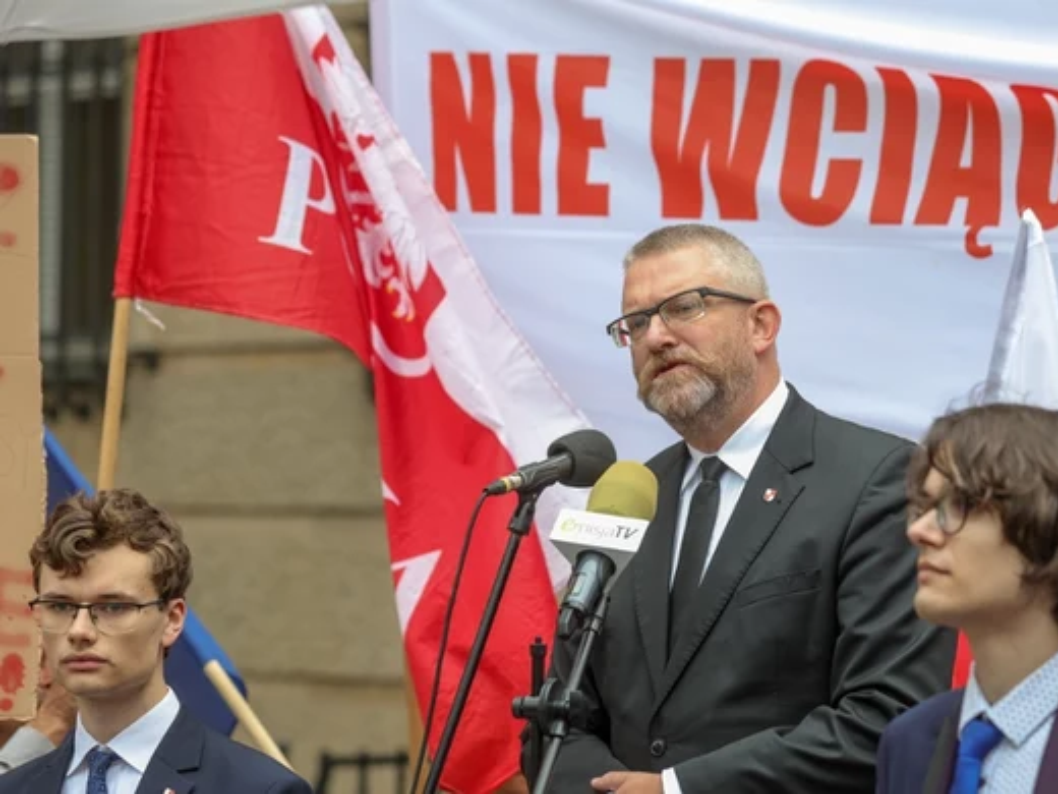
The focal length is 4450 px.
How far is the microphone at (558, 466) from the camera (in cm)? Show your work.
Edge pixels: (491, 495), (591, 428)
Real size across the line of sight ≈ 21.8 cm
Apparent size = √((591 − 491)² + (495 − 428)²) = 120 px
Depth = focal length × real size / apparent size = 4450 × 21.8 / 120 = 808.4 cm
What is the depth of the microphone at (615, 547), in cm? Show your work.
Edge pixels: (644, 464), (559, 635)
Real size across the line of sight ≈ 32.4 cm
Apparent size = √((644 − 559)² + (635 − 464)²) = 191 px
Depth = focal length × real size / apparent size = 4450 × 32.4 / 191 = 754.9 cm
